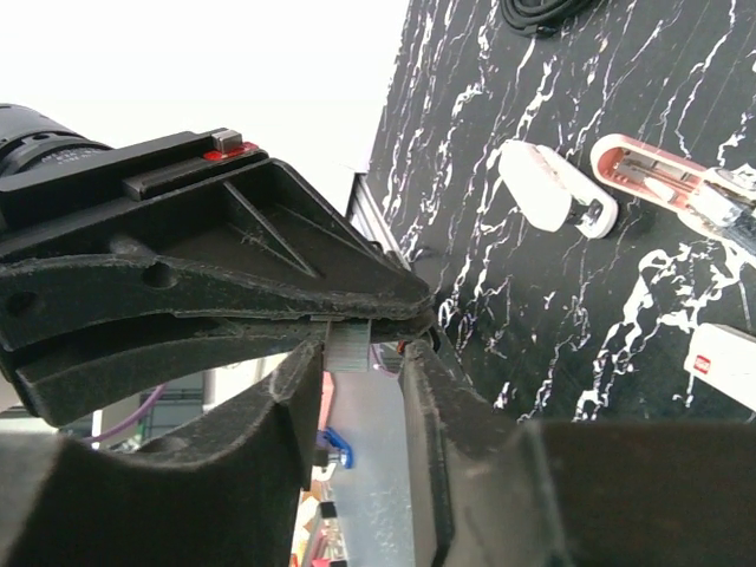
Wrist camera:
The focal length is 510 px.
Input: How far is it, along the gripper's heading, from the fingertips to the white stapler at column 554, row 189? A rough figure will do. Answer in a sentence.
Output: In the pointing direction, the distance still to close between the jaws and the white stapler at column 554, row 189 is 0.17 m.
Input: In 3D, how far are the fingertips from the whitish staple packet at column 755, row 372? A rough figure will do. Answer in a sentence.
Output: From the end effector fingertips to the whitish staple packet at column 755, row 372 it is 0.19 m.
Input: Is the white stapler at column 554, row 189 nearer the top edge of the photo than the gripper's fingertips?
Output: Yes.
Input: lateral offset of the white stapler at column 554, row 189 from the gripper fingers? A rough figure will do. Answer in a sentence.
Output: The off-center distance of the white stapler at column 554, row 189 from the gripper centerline is 0.12 m right.
